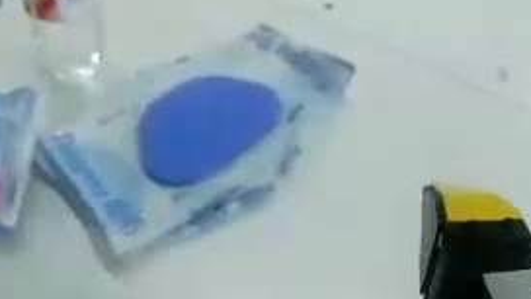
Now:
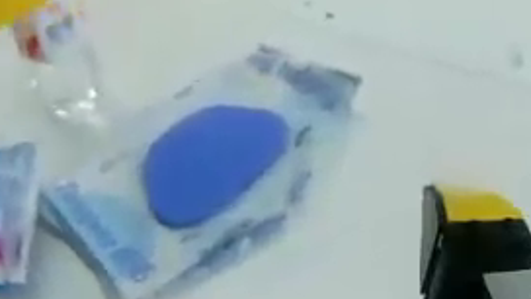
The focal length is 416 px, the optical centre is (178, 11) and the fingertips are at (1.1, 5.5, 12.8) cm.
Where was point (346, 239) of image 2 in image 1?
[331, 214]
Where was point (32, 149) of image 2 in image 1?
[33, 95]
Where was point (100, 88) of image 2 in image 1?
[103, 49]
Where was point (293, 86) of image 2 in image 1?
[291, 66]
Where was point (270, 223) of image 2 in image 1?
[259, 191]
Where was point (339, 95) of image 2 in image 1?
[333, 79]
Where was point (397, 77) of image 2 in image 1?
[389, 72]
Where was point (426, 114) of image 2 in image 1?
[414, 109]
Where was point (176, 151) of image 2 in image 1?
[172, 114]
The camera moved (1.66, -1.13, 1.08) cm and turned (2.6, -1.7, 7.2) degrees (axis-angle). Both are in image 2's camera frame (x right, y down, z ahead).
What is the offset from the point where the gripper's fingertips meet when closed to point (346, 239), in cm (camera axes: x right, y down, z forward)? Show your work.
Same point in image 1: (331, 214)
Lens distortion: too large to triangulate
Depth by eye ≈ 19.5 cm
Right of the camera ≈ 9.5 cm
Down from the camera ≈ 12.8 cm
Offset = (right, down, depth) - fingertips = (9.5, 12.8, 19.5) - (1.1, 5.5, 12.8) = (8.4, 7.3, 6.7) cm
Between the fingers? no
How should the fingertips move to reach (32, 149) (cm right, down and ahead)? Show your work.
Same point in image 1: (33, 95)
Lens distortion: too large to triangulate
Depth by eye ≈ 24.8 cm
Right of the camera ≈ -9.5 cm
Down from the camera ≈ 9.0 cm
Offset = (right, down, depth) - fingertips = (-9.5, 9.0, 24.8) - (1.1, 5.5, 12.8) = (-10.6, 3.5, 12.0) cm
Between the fingers? no
